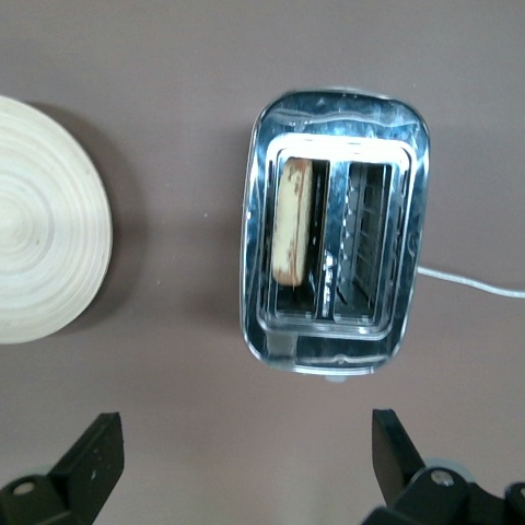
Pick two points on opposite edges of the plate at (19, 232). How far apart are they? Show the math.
Physical size ≈ 29.4 cm
Edges: (17, 102), (17, 342)
Apparent size = 342 - 102 = 240 px
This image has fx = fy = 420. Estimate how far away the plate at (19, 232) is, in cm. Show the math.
Distance from the camera = focal length * physical size / apparent size = 420 * 29.4 / 240 = 51.5 cm
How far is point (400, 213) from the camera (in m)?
0.366
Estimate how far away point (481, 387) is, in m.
0.582
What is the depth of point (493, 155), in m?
0.521
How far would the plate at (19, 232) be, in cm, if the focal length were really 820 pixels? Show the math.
Distance from the camera = focal length * physical size / apparent size = 820 * 29.4 / 240 = 100.5 cm
